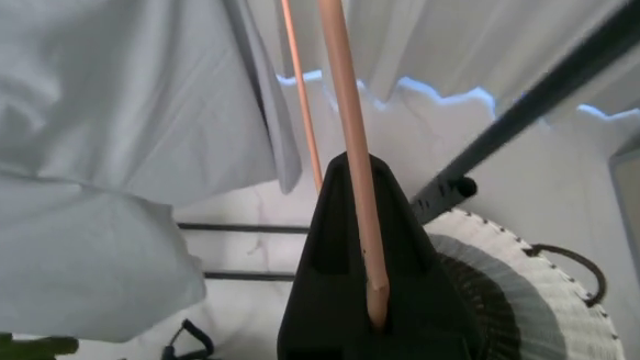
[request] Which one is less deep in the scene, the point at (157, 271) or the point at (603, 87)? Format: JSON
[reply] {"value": "point at (157, 271)"}
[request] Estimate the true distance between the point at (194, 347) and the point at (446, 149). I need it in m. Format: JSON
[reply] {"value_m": 1.016}
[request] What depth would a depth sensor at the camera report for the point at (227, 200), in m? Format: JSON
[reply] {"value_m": 1.151}
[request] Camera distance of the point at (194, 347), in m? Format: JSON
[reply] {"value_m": 1.017}
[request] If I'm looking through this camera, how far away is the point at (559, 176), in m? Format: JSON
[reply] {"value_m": 1.233}
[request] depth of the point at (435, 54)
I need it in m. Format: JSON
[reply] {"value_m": 1.095}
